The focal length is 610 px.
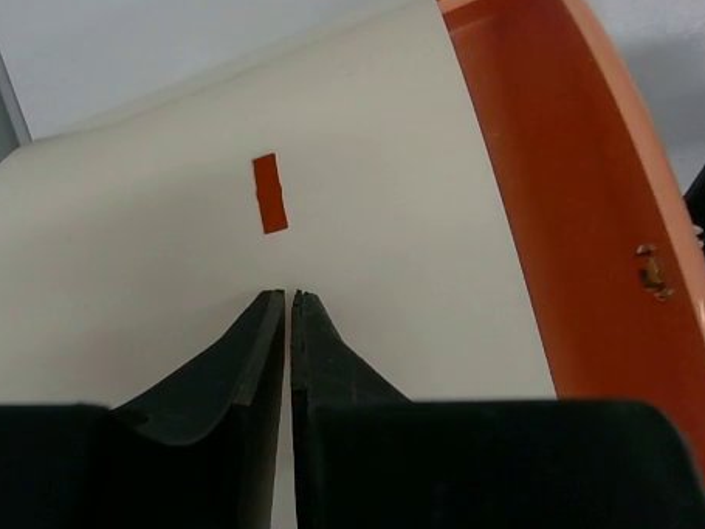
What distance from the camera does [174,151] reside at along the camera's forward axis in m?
0.171

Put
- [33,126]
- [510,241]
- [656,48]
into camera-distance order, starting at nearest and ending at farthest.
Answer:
[510,241], [656,48], [33,126]

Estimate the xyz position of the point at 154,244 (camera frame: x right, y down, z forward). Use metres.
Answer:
(-0.055, -0.006, 0.164)

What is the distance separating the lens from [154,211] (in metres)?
0.166

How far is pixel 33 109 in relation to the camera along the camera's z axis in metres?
0.412

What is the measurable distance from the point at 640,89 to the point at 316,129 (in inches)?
10.85

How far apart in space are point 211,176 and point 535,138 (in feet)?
0.336

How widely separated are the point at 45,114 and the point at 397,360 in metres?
0.372

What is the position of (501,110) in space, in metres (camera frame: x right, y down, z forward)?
(0.048, -0.049, 0.196)

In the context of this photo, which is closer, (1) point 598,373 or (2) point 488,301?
(2) point 488,301

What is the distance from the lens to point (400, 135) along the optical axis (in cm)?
15.1

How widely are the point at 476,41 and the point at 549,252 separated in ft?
0.235

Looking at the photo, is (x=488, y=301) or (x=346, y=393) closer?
(x=346, y=393)

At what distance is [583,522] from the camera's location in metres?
0.031

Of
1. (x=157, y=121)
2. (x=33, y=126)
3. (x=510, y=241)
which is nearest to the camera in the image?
(x=510, y=241)

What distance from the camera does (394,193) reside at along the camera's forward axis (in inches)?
5.86

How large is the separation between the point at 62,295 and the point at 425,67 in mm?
119

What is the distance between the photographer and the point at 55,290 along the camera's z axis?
0.171 metres

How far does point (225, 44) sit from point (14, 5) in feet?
0.523

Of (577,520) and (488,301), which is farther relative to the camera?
(488,301)

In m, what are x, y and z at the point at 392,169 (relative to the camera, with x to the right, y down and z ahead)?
(0.010, -0.023, 0.150)

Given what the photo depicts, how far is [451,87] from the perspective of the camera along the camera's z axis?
151 mm

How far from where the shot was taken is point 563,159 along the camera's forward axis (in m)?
0.190
